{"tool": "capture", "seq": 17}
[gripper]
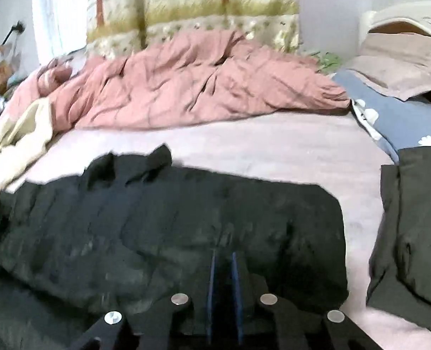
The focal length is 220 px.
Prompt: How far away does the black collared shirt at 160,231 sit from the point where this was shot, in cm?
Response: roughly 19.0 cm

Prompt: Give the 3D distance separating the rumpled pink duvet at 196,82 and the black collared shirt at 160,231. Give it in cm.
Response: roughly 44.6 cm

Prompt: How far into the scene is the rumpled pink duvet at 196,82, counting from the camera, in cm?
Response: roughly 52.7 cm

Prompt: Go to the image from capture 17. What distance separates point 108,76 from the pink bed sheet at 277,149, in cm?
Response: roughly 61.0 cm

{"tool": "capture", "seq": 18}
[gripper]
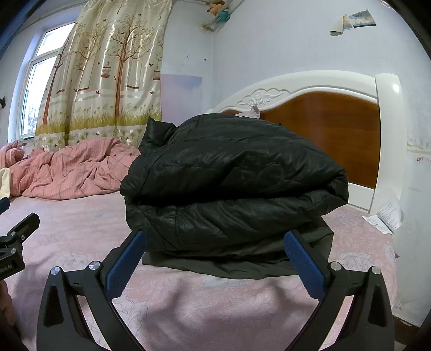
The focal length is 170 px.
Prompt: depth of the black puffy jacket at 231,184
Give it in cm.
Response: roughly 16.6 cm

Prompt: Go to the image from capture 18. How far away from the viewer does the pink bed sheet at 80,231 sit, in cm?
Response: roughly 27.5 cm

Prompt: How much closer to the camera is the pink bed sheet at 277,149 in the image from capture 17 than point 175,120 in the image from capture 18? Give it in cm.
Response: 100.8 cm

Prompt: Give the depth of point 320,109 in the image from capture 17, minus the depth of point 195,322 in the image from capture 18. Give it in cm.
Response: 34.6 cm

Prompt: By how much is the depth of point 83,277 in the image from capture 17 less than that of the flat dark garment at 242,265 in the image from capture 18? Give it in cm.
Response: 6.5 cm

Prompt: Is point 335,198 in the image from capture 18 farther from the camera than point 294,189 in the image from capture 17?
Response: no

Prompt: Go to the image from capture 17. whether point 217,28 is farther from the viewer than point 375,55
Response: yes

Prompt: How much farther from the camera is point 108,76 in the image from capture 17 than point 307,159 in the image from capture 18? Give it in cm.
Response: 47.5 cm

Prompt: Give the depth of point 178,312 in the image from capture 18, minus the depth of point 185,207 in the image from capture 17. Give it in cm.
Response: -7.5 cm

